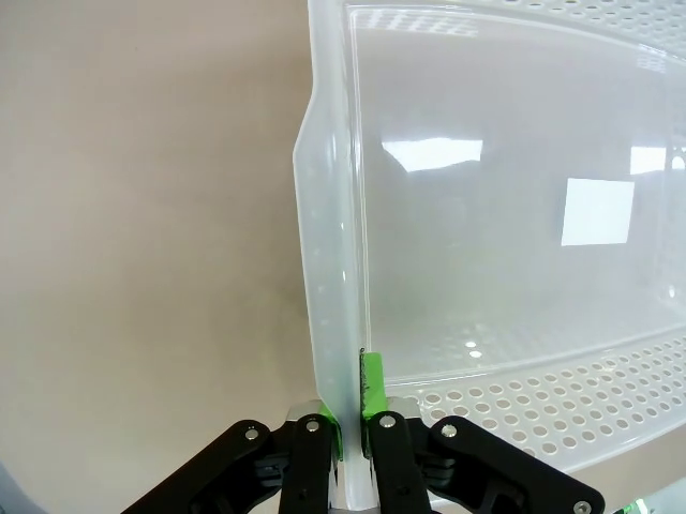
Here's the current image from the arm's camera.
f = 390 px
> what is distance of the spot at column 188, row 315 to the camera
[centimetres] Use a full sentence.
The image puts the spot at column 188, row 315 at a depth of 19.9 cm.
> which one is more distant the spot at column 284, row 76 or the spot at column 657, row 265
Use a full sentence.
Between the spot at column 284, row 76 and the spot at column 657, row 265, the greater distance from the camera belongs to the spot at column 657, row 265.
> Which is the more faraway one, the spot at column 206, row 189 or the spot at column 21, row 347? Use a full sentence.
Of the spot at column 206, row 189 and the spot at column 21, row 347, the camera is farther from the spot at column 21, row 347.
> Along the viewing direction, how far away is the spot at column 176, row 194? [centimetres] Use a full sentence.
The spot at column 176, row 194 has a depth from the camera of 17.5 cm.
